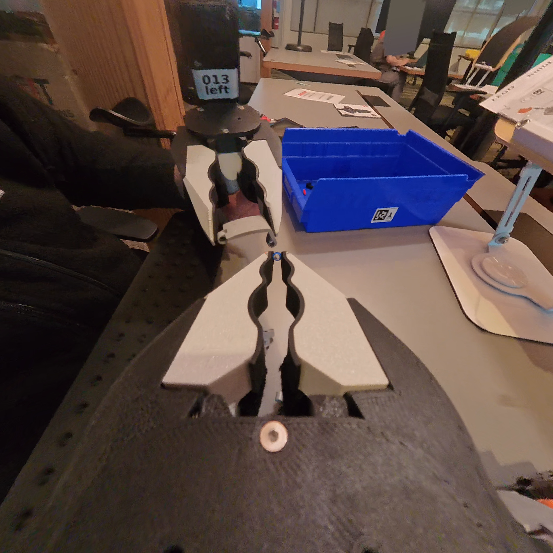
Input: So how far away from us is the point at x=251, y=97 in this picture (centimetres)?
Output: 109.3
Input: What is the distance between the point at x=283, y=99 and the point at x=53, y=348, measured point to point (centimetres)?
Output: 131.3
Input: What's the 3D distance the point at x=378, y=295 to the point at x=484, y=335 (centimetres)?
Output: 13.2
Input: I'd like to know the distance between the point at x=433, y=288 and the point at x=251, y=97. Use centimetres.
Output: 119.5
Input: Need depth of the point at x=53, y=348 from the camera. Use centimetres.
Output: 20.4
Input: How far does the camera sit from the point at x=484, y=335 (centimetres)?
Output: 29.0
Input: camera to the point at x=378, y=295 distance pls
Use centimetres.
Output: 32.2
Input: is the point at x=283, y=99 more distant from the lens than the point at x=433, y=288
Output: Yep
